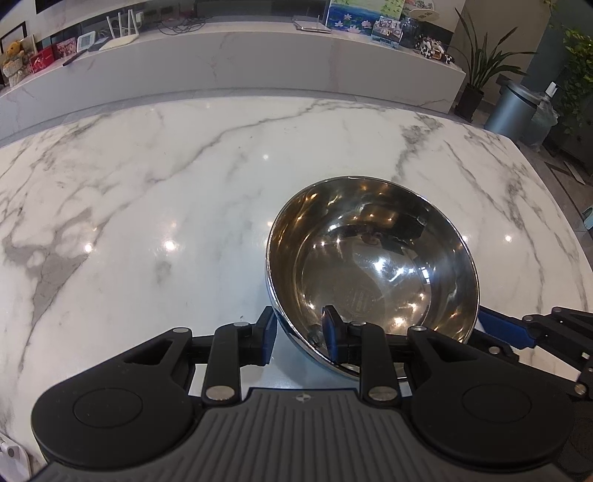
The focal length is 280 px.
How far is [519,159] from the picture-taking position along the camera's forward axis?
1.346 ft

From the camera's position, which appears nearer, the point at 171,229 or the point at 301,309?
the point at 301,309

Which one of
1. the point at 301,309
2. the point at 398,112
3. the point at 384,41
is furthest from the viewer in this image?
the point at 384,41

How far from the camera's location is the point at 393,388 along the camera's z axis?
61 mm

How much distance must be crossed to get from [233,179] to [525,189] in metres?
0.458

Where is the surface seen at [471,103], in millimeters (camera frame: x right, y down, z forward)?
(1033, -874, 1279)

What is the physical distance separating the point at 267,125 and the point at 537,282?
390mm

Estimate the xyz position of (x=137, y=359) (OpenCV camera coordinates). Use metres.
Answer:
(-0.053, 0.036, 0.072)

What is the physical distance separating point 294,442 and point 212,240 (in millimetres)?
192

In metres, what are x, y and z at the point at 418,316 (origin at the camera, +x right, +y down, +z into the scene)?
(0.074, 0.043, 0.160)

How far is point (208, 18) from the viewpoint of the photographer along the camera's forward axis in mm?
1003

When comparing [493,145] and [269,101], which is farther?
[493,145]

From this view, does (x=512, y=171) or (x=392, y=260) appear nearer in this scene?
(x=392, y=260)

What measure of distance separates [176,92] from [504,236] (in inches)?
54.34

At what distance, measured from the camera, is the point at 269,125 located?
31.8cm

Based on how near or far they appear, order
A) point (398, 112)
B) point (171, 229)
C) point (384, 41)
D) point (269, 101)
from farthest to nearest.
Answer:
point (384, 41)
point (398, 112)
point (269, 101)
point (171, 229)

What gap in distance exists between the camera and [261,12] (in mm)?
1047

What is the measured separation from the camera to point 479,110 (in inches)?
56.84

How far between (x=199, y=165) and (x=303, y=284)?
7.26 inches

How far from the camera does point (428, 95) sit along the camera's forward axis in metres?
1.236

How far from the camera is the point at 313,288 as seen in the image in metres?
0.160

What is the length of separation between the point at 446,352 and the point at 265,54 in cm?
130.7

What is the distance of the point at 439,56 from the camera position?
1079 millimetres
